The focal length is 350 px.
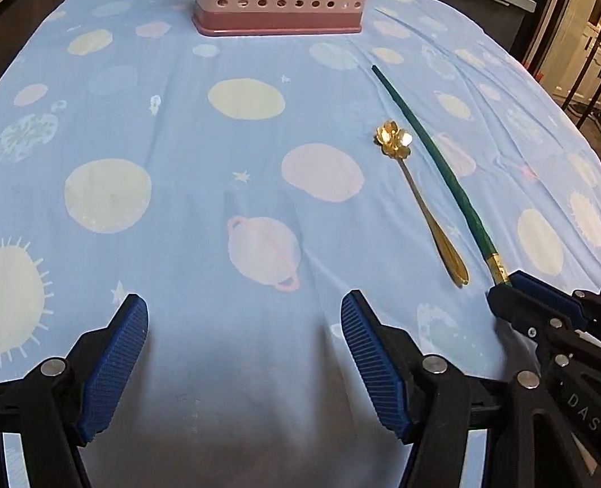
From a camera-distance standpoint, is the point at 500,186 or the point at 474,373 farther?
the point at 500,186

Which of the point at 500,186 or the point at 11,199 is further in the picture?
the point at 500,186

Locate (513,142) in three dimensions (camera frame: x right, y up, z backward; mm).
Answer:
(204, 86, -273)

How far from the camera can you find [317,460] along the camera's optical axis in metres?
0.121

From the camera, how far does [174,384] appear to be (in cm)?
12.5

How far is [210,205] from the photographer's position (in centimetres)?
17.3

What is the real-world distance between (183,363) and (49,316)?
6.6 centimetres

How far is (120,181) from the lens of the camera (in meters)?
0.169

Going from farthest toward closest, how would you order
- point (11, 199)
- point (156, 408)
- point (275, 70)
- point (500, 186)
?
point (275, 70), point (500, 186), point (11, 199), point (156, 408)

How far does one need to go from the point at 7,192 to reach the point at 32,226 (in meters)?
0.036

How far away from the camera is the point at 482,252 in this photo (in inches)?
7.62

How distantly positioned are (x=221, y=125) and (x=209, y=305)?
0.119 m

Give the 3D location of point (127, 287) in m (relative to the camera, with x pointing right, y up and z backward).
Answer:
(-0.076, -0.021, -0.141)

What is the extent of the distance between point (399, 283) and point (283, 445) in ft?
0.310

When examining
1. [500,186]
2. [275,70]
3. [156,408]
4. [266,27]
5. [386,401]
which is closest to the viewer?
[386,401]

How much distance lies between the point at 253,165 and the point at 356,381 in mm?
127

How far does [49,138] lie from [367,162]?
8.17 inches

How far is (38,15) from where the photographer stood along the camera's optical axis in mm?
407

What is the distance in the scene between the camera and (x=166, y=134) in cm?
19.3

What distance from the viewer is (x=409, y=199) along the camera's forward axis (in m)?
0.203

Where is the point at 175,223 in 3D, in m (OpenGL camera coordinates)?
(-0.061, 0.009, -0.163)

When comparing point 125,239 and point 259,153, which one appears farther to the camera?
point 259,153

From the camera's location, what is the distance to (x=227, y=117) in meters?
0.211
